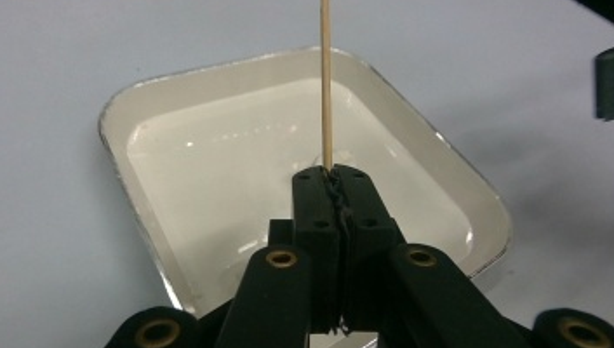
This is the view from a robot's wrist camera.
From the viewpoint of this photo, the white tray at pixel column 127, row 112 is 174mm away.
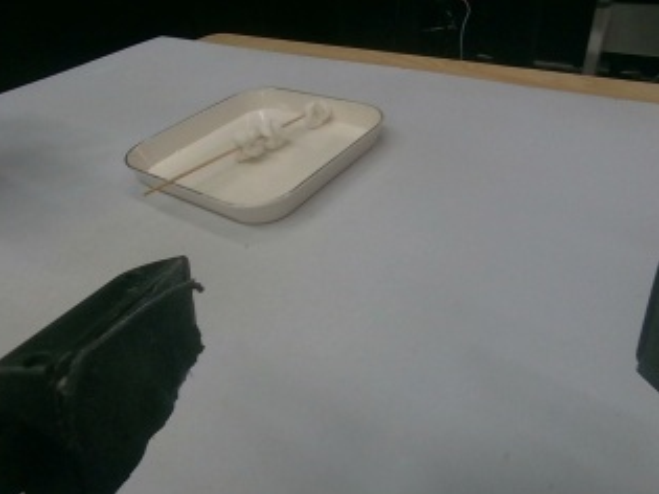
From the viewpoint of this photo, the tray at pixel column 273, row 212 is 274mm away.
